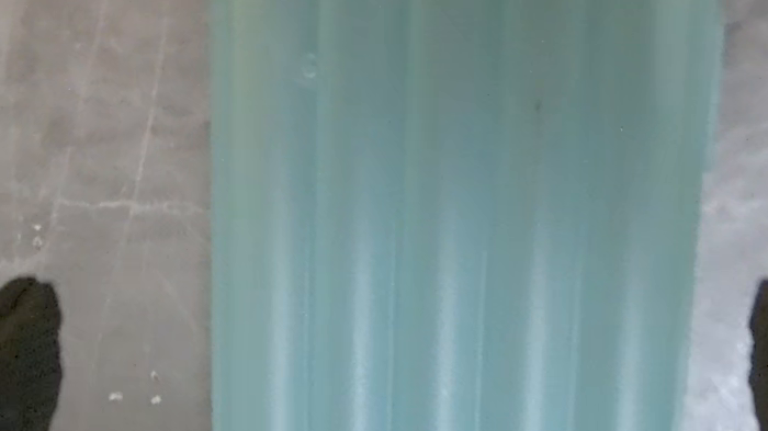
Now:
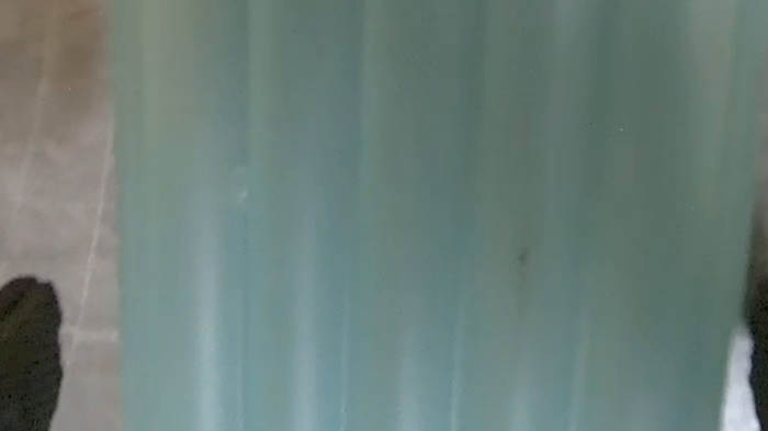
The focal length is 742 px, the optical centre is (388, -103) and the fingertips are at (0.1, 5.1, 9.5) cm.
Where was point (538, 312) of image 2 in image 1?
[552, 161]
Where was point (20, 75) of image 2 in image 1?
out of view
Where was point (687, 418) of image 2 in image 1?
[670, 253]
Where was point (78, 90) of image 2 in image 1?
out of view
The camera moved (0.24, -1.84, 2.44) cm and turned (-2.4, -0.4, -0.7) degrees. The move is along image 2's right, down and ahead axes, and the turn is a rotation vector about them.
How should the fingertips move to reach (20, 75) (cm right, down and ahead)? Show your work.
In image 1: out of view, so can't triangulate
Depth by eye ≈ 12.0 cm
Right of the camera ≈ -6.0 cm
Down from the camera ≈ 2.7 cm
Offset = (right, down, depth) - fingertips = (-6.0, 2.7, 12.0) - (0.1, 5.1, 9.5) = (-6.1, -2.4, 2.5) cm
Would the fingertips close on that exact spot? no
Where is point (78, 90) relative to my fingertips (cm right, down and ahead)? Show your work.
In image 1: out of view, so can't triangulate
Depth by eye ≈ 11.8 cm
Right of the camera ≈ -5.0 cm
Down from the camera ≈ 2.9 cm
Offset = (right, down, depth) - fingertips = (-5.0, 2.9, 11.8) - (0.1, 5.1, 9.5) = (-5.1, -2.2, 2.3) cm
Would the fingertips close on that exact spot? no
